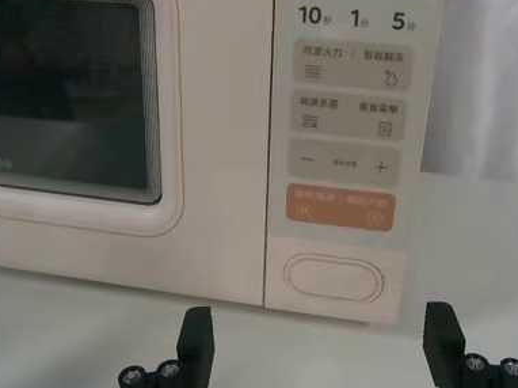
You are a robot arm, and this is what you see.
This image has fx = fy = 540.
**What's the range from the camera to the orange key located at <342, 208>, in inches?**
11in.

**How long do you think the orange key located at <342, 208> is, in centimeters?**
6cm.

